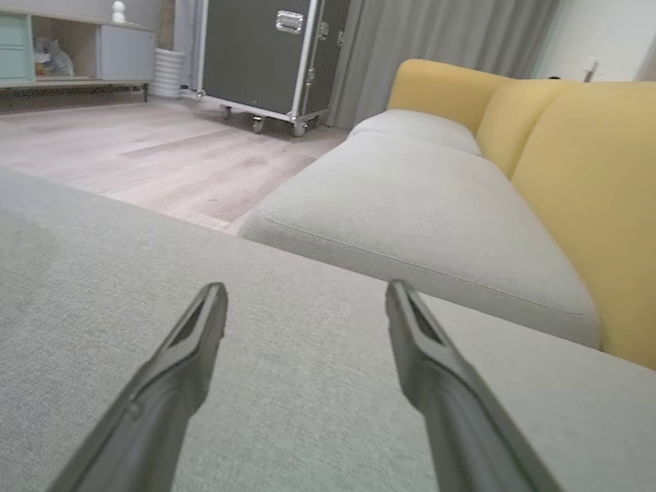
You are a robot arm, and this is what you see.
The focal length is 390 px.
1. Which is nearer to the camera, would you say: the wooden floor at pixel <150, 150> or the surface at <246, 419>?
the surface at <246, 419>
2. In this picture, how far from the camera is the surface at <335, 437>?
about 218 mm
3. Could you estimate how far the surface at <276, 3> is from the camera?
about 2364 mm
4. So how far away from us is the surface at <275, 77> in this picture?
about 2527 mm
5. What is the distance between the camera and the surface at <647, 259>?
about 577 mm
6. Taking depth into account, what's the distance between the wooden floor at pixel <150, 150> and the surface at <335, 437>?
about 1974 mm
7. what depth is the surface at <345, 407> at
about 239 mm
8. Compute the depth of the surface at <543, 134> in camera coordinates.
about 1308 mm
